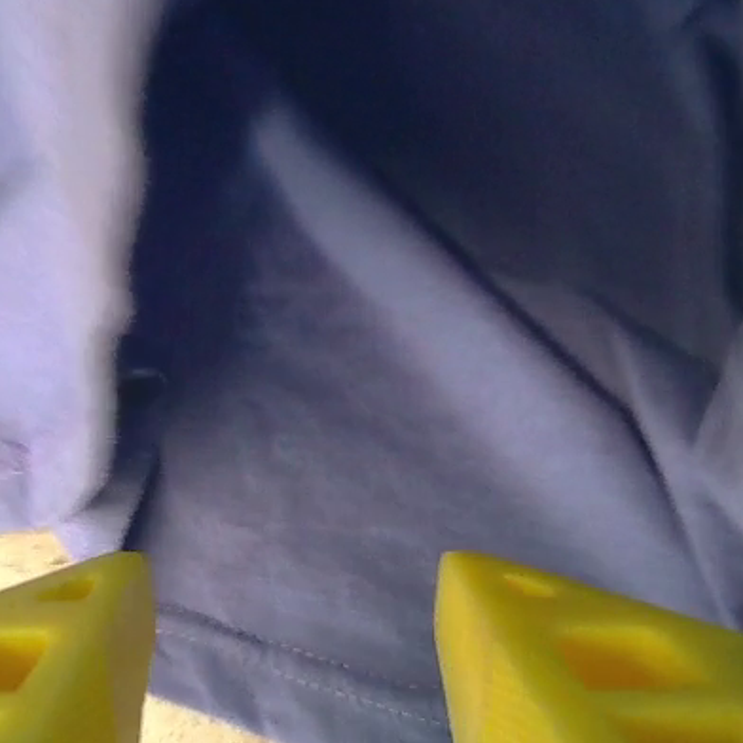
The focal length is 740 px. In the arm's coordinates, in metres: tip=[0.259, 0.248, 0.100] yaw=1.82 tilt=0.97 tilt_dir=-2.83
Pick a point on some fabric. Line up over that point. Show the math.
Fabric: at (467, 165)
Spot straight below the gripper: (332, 651)
Error right in the image: about 0.047 m
Error up in the image: about 0.135 m
Image right, in the arm's axes = (cos(yaw), sin(yaw)) = (cos(1.82), sin(1.82)) = (-0.247, 0.969)
Image up, in the arm's axes = (-sin(yaw), cos(yaw)) = (-0.969, -0.247)
Move = error right * image right + error up * image up = 0.047 * (-0.247, 0.969) + 0.135 * (-0.969, -0.247) = (-0.142, 0.012) m
New position = tip + move = (0.259, 0.248) + (-0.142, 0.012) = (0.117, 0.260) m
Distance to move = sqrt((-0.142)^2 + 0.012^2) = 0.143 m
Lined up before the move (within 0.02 m)? 0.143 >= 0.02, so no
